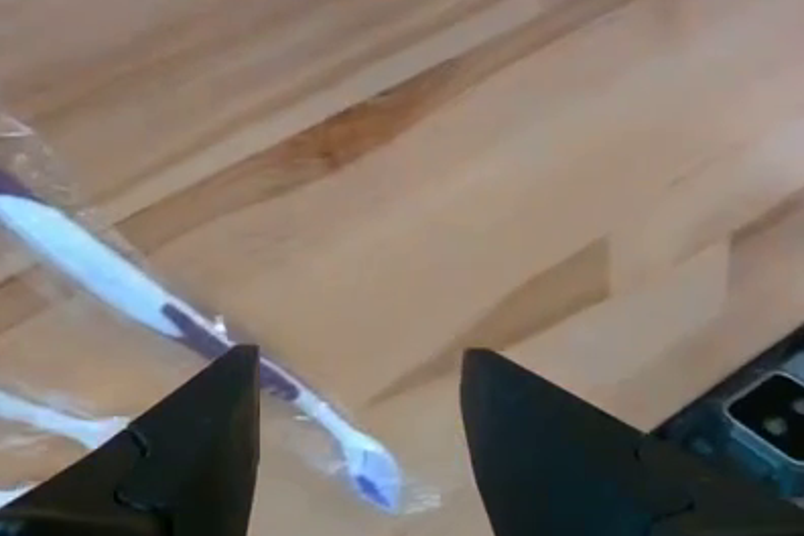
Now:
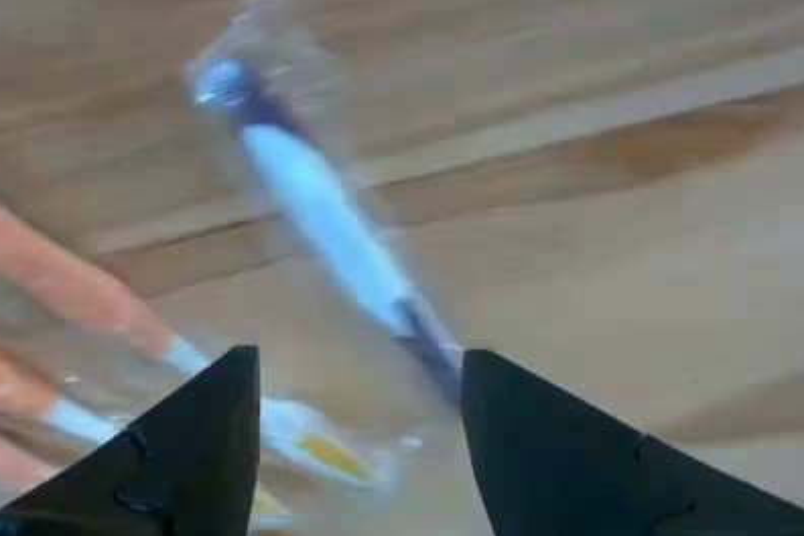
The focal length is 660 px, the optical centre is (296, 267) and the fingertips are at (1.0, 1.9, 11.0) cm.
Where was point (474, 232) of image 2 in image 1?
[209, 240]
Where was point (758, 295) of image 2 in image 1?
[463, 234]
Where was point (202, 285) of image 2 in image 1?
out of view
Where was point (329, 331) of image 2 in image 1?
[117, 349]
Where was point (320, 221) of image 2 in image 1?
[77, 262]
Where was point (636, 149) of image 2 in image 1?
[318, 146]
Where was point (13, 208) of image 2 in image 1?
out of view
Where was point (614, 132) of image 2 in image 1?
[295, 138]
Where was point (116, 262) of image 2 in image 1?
out of view
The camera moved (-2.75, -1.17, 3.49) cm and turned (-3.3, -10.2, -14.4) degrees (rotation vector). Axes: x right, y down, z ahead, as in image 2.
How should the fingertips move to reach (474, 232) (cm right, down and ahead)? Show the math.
Match in image 1: (209, 240)
Lens distortion: small
With the camera's turn undone = (209, 240) rotated by (3.3, 10.2, 14.4) degrees = (340, 196)
Parallax in x = 340 − 474 = -134 px
Pixels from centre = 340 − 296 = 44 px
Depth = (focal length × move right − pixels from centre × move ahead) / parallax = (660 × (-2.75) − 44 × 3.49) / (-134) = (-1815 − 153.56) / (-134) = -1968.56 / (-134) = 14.7 cm
Right of the camera = (x − centre x) × depth / focal length = (474 − 296) × 14.7 / 660 = 4.0 cm
Down from the camera = (y − centre y) × depth / focal length = (232 − 267) × 14.7 / 660 = -0.8 cm
From the fingertips = (right, down, depth) − fingertips = (4.0, -0.8, 14.7) − (1.0, 1.9, 11.0) = (3.0, -2.7, 3.7) cm
Between the fingers? no
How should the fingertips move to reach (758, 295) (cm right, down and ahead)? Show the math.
Match in image 1: (463, 234)
Lens distortion: small
With the camera's turn undone = (463, 234) rotated by (3.3, 10.2, 14.4) degrees = (603, 254)
Parallax in x = 603 − 758 = -155 px
Pixels from centre = 603 − 296 = 307 px
Depth = (focal length × move right − pixels from centre × move ahead) / parallax = (660 × (-2.75) − 307 × 3.49) / (-155) = (-1815 − 1071.43) / (-155) = -2886.43 / (-155) = 18.6 cm
Right of the camera ≈ 13.2 cm
Down from the camera ≈ 0.8 cm
From the fingertips = (right, down, depth) − fingertips = (13.2, 0.8, 18.6) − (1.0, 1.9, 11.0) = (12.2, -1.1, 7.6) cm
Between the fingers? no
